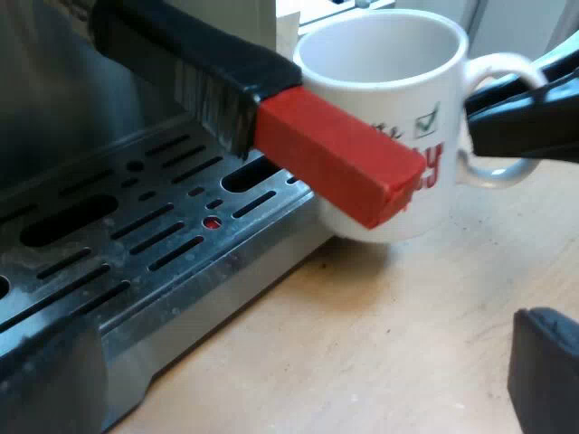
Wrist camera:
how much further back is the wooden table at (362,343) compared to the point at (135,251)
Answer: roughly 46 mm
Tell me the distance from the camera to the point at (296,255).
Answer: roughly 345 mm
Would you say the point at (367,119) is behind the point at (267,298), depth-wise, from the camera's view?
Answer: nope
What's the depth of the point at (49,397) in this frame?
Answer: roughly 93 mm
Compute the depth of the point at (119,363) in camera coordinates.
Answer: roughly 254 mm
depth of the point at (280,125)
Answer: roughly 150 mm
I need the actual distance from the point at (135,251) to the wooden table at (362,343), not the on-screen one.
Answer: roughly 147 mm
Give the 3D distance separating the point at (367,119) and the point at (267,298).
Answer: roughly 152 mm
